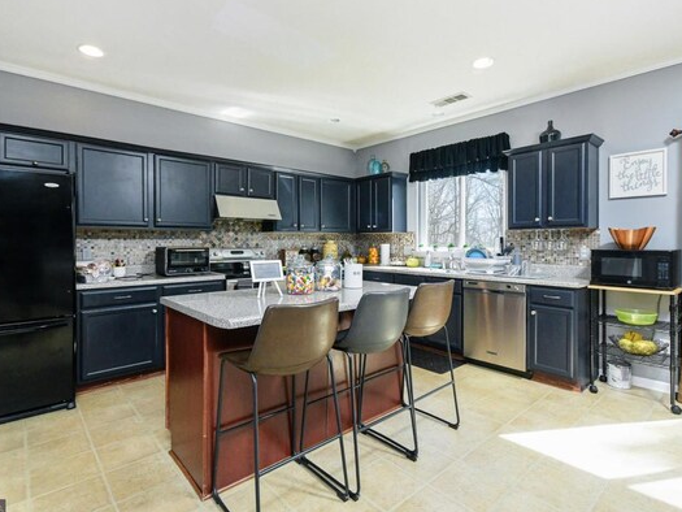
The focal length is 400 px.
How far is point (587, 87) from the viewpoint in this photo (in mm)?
3750

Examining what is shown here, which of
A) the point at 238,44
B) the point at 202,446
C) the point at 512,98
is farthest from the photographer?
the point at 512,98

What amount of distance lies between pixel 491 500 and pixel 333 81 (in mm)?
3449

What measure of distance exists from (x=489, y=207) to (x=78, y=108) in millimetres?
4427

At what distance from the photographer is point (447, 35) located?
2.87 metres

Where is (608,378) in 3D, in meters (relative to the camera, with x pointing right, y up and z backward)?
(2.34, -1.07, -3.49)

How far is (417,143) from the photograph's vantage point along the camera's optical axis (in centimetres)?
537

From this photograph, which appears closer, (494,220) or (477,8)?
(477,8)

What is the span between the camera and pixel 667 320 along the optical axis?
3.31 m

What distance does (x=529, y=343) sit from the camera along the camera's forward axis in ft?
11.8

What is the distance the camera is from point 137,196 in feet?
12.4

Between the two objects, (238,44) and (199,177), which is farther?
(199,177)

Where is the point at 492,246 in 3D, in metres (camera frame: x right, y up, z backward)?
(1.77, 0.12, -4.63)

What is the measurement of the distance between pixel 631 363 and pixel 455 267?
1888 mm

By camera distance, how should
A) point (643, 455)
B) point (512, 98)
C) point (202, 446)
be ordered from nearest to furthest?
point (202, 446) < point (643, 455) < point (512, 98)

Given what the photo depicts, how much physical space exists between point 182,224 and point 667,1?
13.9 feet

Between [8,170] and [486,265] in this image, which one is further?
[486,265]

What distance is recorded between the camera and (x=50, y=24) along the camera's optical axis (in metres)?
2.69

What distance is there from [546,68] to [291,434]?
11.7 ft

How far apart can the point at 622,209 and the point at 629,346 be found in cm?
120

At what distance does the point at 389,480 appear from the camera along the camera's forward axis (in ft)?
7.03

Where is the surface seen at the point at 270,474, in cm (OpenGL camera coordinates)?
(-38, -119, -219)

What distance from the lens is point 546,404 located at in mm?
3097
